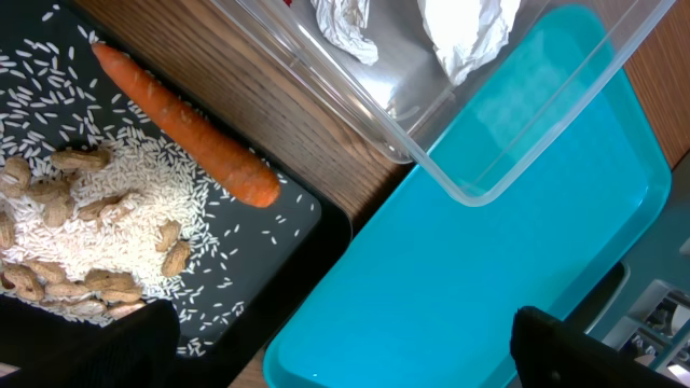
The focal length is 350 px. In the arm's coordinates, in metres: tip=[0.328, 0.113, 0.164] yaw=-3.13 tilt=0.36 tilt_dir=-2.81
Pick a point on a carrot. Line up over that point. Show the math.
Carrot: pixel (229, 162)
Where the gripper would land: (268, 175)
Gap right in the picture ≈ -0.023 m
Gap up in the picture ≈ 0.010 m
Picture right, in the arm's axes = (cos(yaw), sin(yaw)) = (cos(-3.13), sin(-3.13)) = (-1.000, -0.012)
Picture up, in the arm's axes = (-sin(yaw), cos(yaw)) = (0.012, -1.000)
Move = gap right × picture right + gap up × picture up = -0.023 × (-1.000, -0.012) + 0.010 × (0.012, -1.000) = (0.023, -0.010) m
New position = tip + move = (0.328, 0.113) + (0.023, -0.010) = (0.351, 0.103) m
Length of the move = √(0.023² + (-0.010)²) = 0.025 m
Lined up already (within 0.02 m)? 0.025 ≥ 0.02, so no
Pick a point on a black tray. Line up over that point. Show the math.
Black tray: pixel (278, 286)
Where the gripper would land: (268, 175)
Gap right in the picture ≈ 0.005 m
Gap up in the picture ≈ -0.098 m
Picture right, in the arm's axes = (cos(yaw), sin(yaw)) = (cos(-3.13), sin(-3.13)) = (-1.000, -0.012)
Picture up, in the arm's axes = (-sin(yaw), cos(yaw)) = (0.012, -1.000)
Move = gap right × picture right + gap up × picture up = 0.005 × (-1.000, -0.012) + (-0.098) × (0.012, -1.000) = (-0.006, 0.098) m
New position = tip + move = (0.328, 0.113) + (-0.006, 0.098) = (0.322, 0.211) m
Length of the move = √((-0.006)² + 0.098²) = 0.098 m
Lined up already (within 0.02 m)? 0.098 ≥ 0.02, so no
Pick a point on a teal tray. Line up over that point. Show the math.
Teal tray: pixel (401, 323)
Where the gripper would land: (268, 175)
Gap right in the picture ≈ 0.121 m
Gap up in the picture ≈ -0.169 m
Picture right, in the arm's axes = (cos(yaw), sin(yaw)) = (cos(-3.13), sin(-3.13)) = (-1.000, -0.012)
Picture up, in the arm's axes = (-sin(yaw), cos(yaw)) = (0.012, -1.000)
Move = gap right × picture right + gap up × picture up = 0.121 × (-1.000, -0.012) + (-0.169) × (0.012, -1.000) = (-0.123, 0.168) m
New position = tip + move = (0.328, 0.113) + (-0.123, 0.168) = (0.205, 0.281) m
Length of the move = √((-0.123)² + 0.168²) = 0.208 m
Lined up already (within 0.02 m)? 0.208 ≥ 0.02, so no
